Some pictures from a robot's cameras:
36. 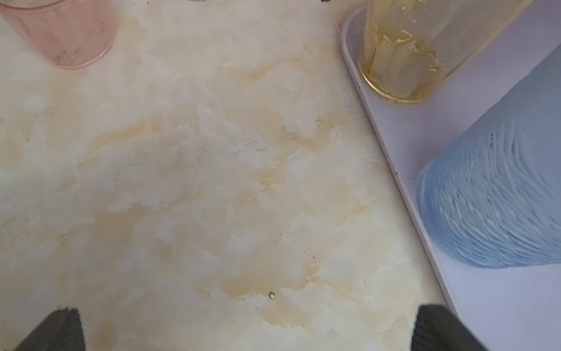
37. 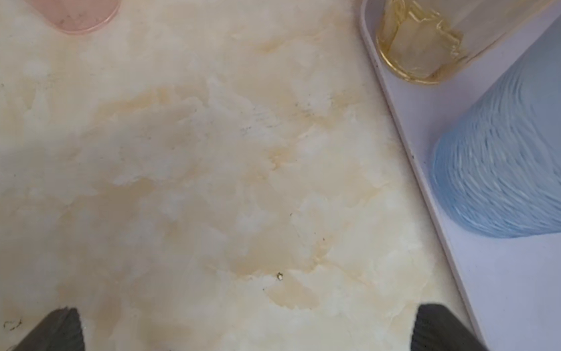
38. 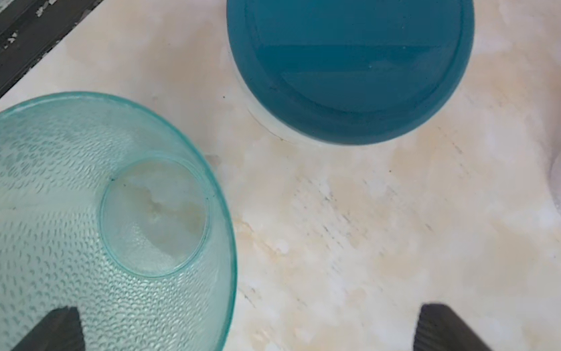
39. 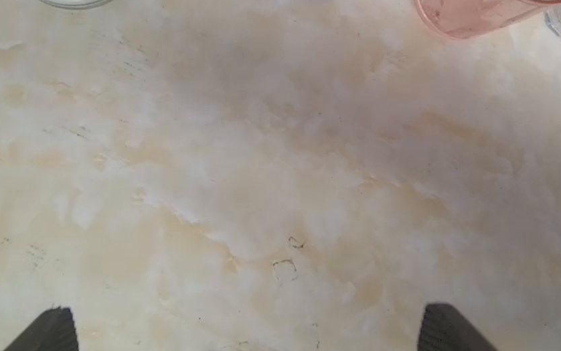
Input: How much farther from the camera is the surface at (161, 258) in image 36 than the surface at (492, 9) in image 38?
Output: 0.039 meters.
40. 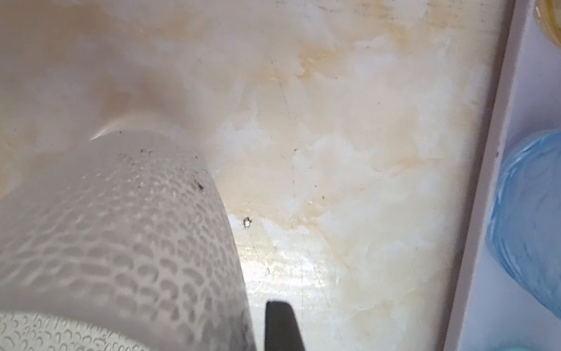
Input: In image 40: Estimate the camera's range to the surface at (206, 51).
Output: 0.156 meters.
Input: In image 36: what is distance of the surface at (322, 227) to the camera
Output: 0.289 meters.
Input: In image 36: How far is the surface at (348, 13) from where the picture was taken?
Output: 0.340 meters.
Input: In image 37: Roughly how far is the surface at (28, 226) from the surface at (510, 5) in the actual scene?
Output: 0.271 meters.
